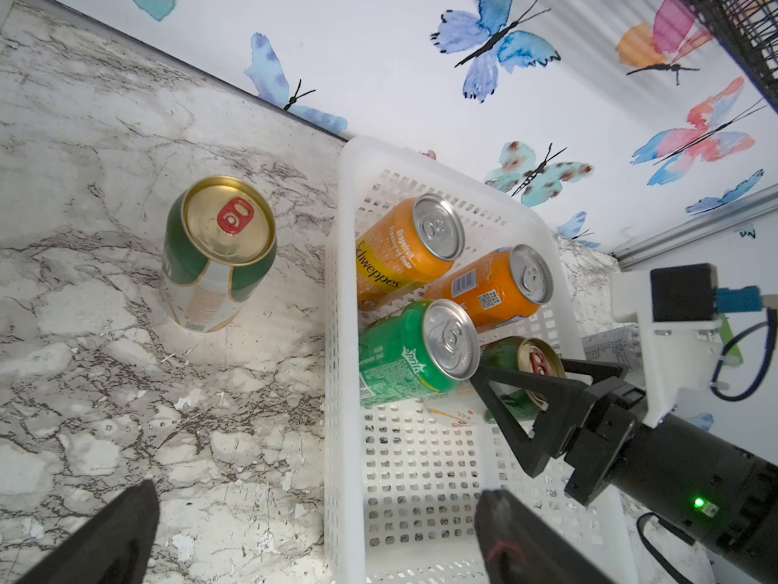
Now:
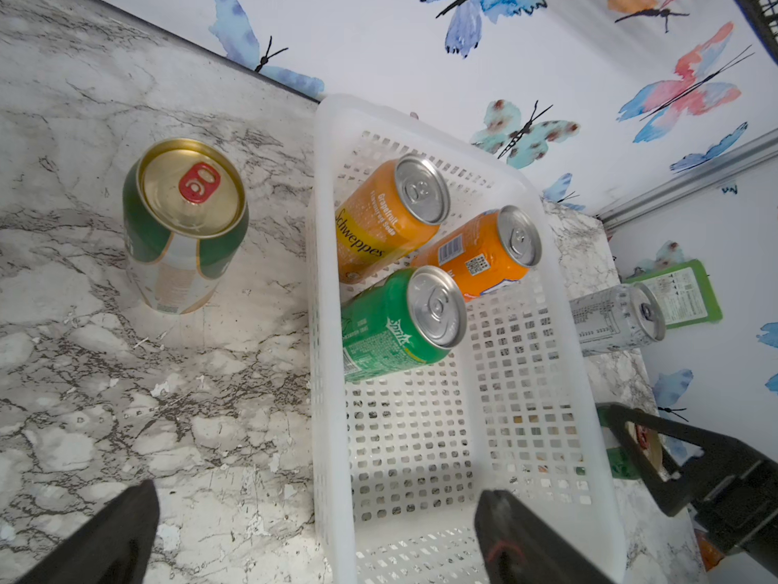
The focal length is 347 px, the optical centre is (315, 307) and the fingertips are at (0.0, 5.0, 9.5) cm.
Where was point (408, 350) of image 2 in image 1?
[421, 378]
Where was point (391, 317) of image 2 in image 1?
[407, 346]
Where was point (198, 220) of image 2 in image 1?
[233, 249]
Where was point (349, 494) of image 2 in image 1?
[361, 511]
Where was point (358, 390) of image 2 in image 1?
[370, 415]
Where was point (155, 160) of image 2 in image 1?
[197, 194]
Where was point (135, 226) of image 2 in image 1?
[175, 251]
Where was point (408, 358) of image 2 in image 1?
[421, 386]
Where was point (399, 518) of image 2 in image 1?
[407, 546]
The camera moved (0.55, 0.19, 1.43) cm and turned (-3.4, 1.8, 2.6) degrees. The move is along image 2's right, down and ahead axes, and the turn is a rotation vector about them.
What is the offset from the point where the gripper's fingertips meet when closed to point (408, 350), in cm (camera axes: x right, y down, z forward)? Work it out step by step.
Same point in image 1: (421, 378)
Lens distortion: small
Corrected for the turn = (421, 378) rotated by (3.4, -1.8, -2.6) degrees = (411, 352)
Disparity in x = 411 − 408 = 3 px, too small to triangulate
Depth ≈ 22.1 cm
Right of the camera ≈ 5.9 cm
Down from the camera ≈ 2.5 cm
Offset = (right, down, depth) − fingertips = (5.9, 2.5, 22.1) − (0.0, 5.0, 9.5) = (5.9, -2.5, 12.6) cm
Is that point where the fingertips would close? no
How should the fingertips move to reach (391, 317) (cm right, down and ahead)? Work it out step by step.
Same point in image 1: (407, 346)
Lens distortion: small
Corrected for the turn = (407, 346) rotated by (3.4, -1.8, -2.6) degrees = (396, 321)
Disparity in x = 396 − 391 = 5 px, too small to triangulate
Depth ≈ 22.1 cm
Right of the camera = (x − centre x) × depth ÷ focal length = (391 − 315) × 22.1 ÷ 347 = 4.8 cm
Down from the camera = (y − centre y) × depth ÷ focal length = (317 − 307) × 22.1 ÷ 347 = 0.6 cm
Offset = (right, down, depth) − fingertips = (4.8, 0.6, 22.1) − (0.0, 5.0, 9.5) = (4.8, -4.4, 12.6) cm
Is that point where the fingertips would close? no
